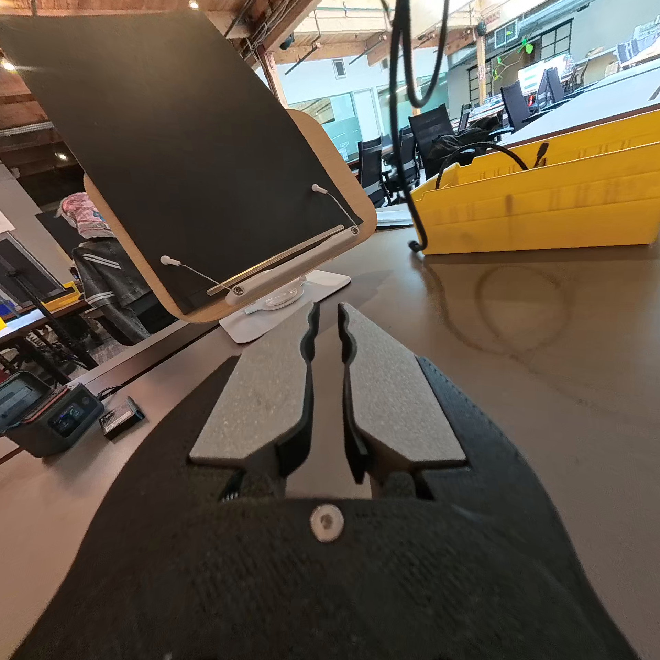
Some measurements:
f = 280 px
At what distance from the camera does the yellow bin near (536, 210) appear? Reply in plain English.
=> I'd say 337 mm.
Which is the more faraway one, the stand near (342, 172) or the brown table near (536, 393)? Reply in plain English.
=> The stand.
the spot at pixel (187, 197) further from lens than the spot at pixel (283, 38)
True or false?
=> false
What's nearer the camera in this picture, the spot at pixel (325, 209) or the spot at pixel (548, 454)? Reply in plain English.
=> Going with the spot at pixel (548, 454).
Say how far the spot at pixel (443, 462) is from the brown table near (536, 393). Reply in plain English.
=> Approximately 183 mm.
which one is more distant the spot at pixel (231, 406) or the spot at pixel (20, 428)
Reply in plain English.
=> I think the spot at pixel (20, 428).
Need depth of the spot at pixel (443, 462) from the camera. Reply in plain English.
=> Roughly 64 mm from the viewpoint.
